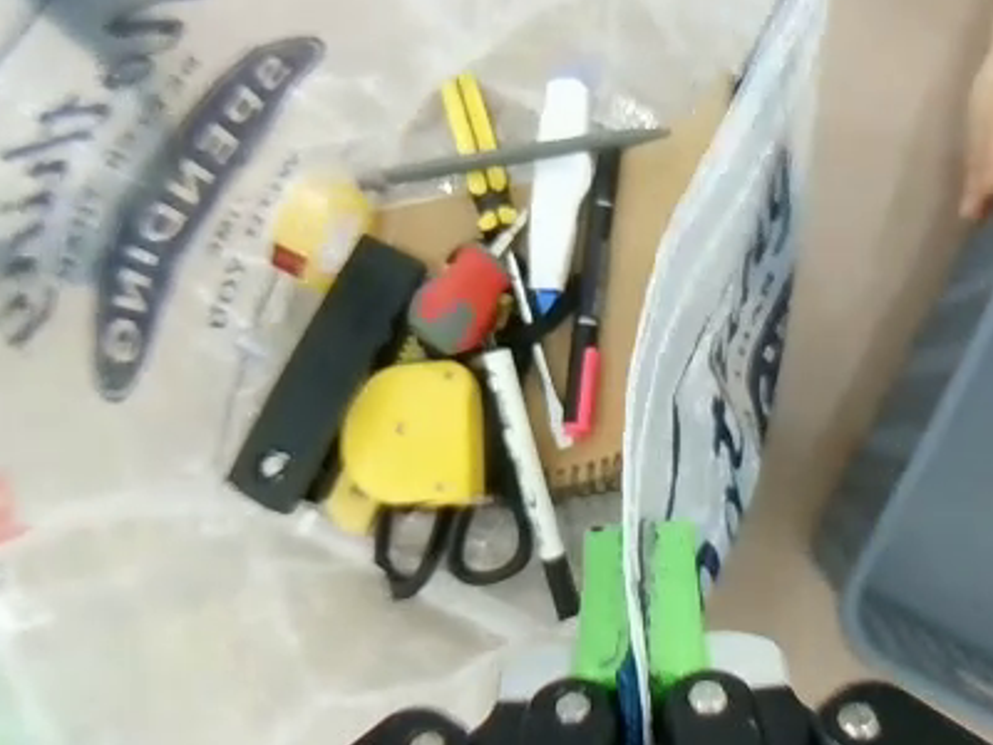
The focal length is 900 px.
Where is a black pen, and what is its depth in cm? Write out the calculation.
Pixel: (606, 165)
Endpoints: (577, 438), (605, 152)
Span in pixels = √((605 − 577)² + (438 − 152)²) = 287 px
Actual span ≈ 11.6 cm
Distance from the camera = focal length × actual span ÷ span in pixels = 900 × 11.6 ÷ 287 = 36.4 cm
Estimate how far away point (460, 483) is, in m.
0.341
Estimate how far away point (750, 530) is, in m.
0.397
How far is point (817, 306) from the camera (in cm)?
41.1
